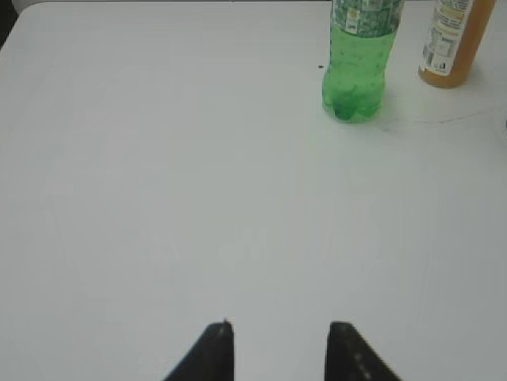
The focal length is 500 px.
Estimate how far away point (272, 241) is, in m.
0.368
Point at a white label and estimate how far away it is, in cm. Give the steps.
Pixel: (436, 45)
Opposite edges: (429, 30), (460, 38)
Apparent size = sqrt((460 - 429)**2 + (38 - 30)**2) = 32 px
Real size ~ 3.0 cm
Depth = focal length * real size / apparent size = 500 * 3.0 / 32 = 46.9 cm
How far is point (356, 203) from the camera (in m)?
0.397
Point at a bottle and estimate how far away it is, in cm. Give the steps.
Pixel: (362, 24)
Opposite edges: (330, 55), (385, 62)
Apparent size = sqrt((385 - 330)**2 + (62 - 55)**2) = 55 px
Real size ~ 4.6 cm
Depth = focal length * real size / apparent size = 500 * 4.6 / 55 = 41.8 cm
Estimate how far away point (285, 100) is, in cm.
47.5
